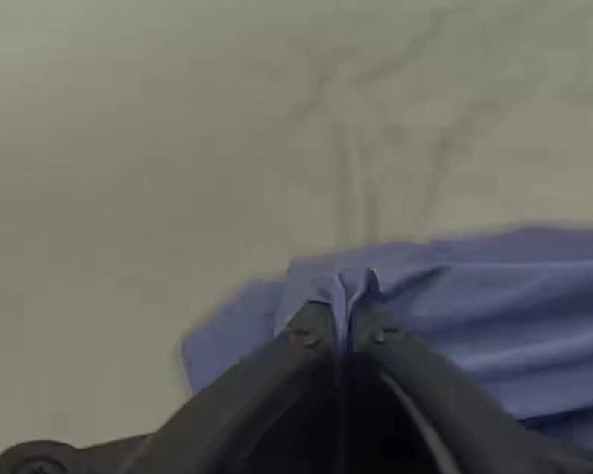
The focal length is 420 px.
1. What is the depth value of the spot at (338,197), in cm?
about 25.3 cm
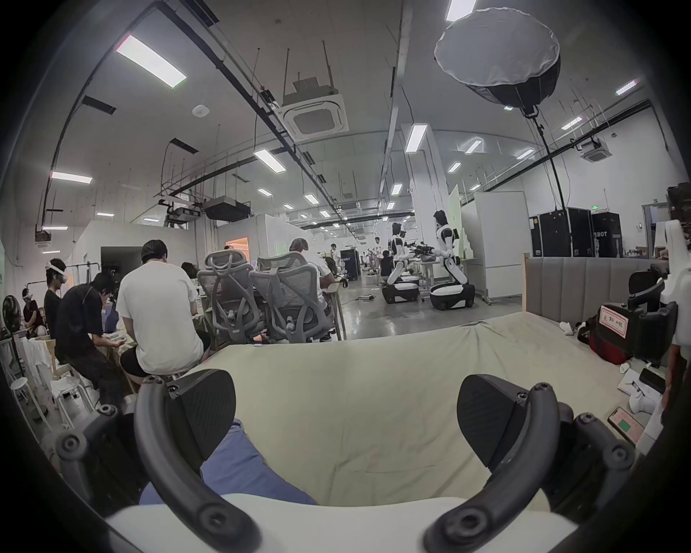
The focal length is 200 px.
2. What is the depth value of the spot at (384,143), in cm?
about 585.4 cm
